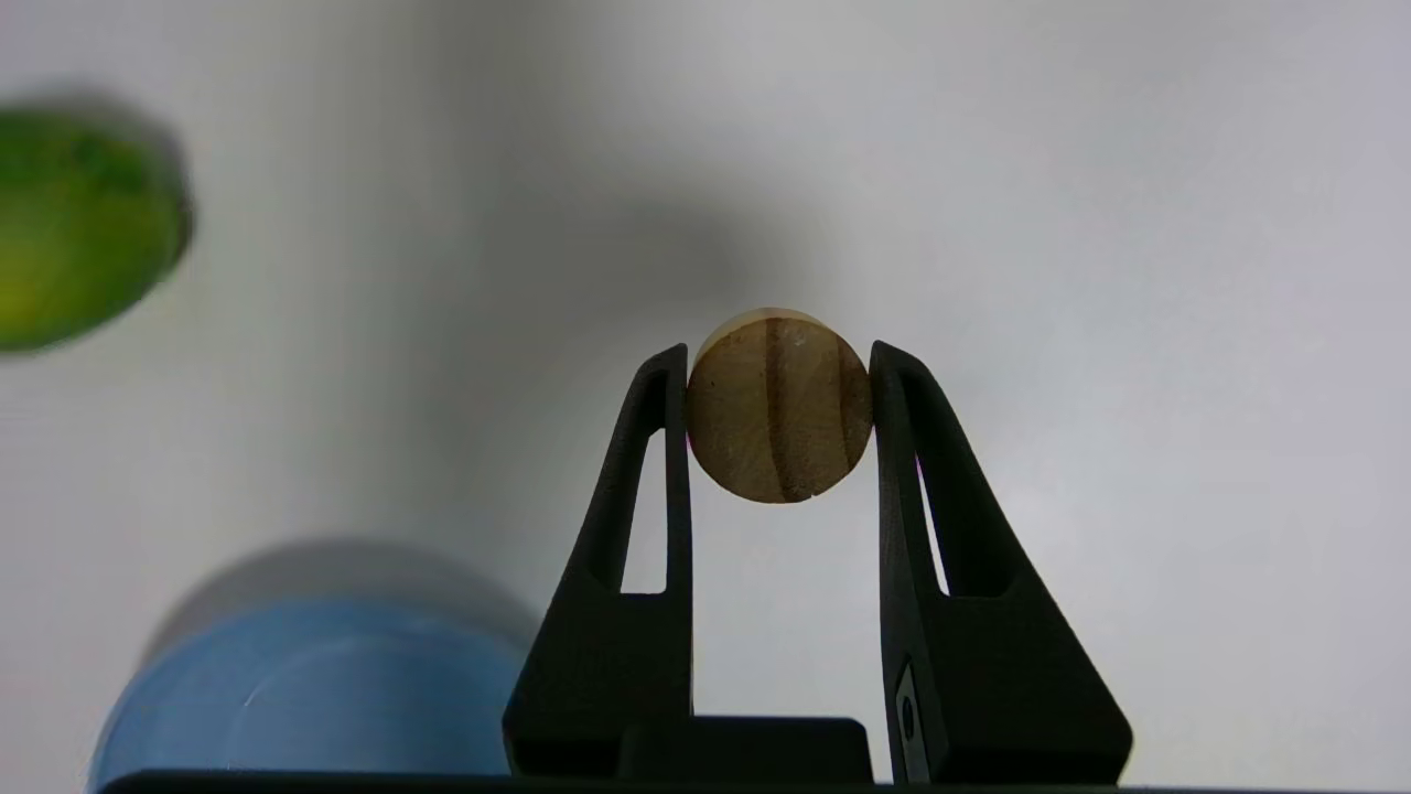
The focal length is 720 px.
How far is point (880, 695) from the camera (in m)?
0.25
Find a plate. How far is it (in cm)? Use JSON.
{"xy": [321, 685], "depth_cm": 25.4}
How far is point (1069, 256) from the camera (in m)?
0.22
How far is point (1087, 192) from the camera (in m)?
0.22
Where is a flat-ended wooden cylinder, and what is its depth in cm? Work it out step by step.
Pixel: (778, 406)
Edge pixels: (778, 309), (778, 503)
Size in pixels = 503 − 309 = 194 px
Real size ≈ 3.4 cm
Distance from the camera = focal length × real size ÷ size in pixels = 720 × 3.4 ÷ 194 = 12.6 cm
